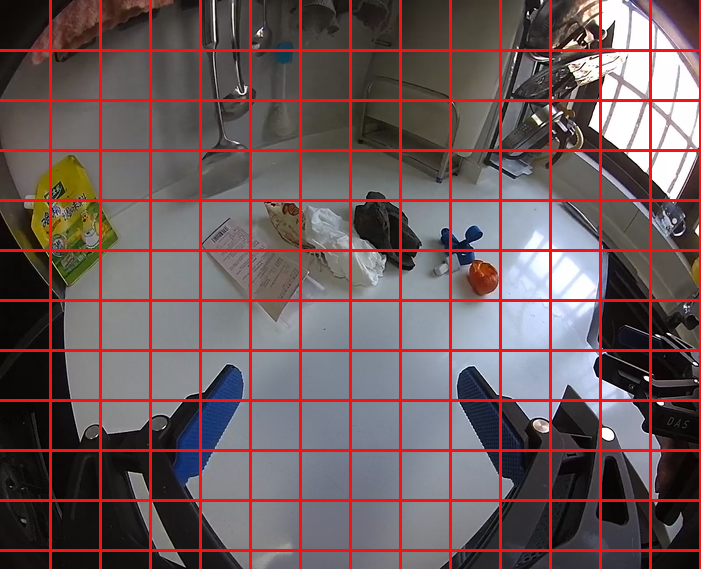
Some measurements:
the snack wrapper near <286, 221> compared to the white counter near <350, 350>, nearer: The white counter.
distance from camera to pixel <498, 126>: 39 centimeters.
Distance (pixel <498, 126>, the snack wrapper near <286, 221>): 44 centimeters.
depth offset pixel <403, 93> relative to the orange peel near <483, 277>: 11 centimeters.
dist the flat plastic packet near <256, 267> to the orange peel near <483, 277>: 26 centimeters.
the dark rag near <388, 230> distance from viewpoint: 29 centimeters.
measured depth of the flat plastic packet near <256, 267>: 28 centimeters.
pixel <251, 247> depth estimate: 29 centimeters.
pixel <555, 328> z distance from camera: 28 centimeters.
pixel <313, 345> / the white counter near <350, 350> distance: 3 centimeters.
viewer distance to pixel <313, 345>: 25 centimeters.
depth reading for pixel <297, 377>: 23 centimeters.
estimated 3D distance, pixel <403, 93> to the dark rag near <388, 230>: 33 centimeters.
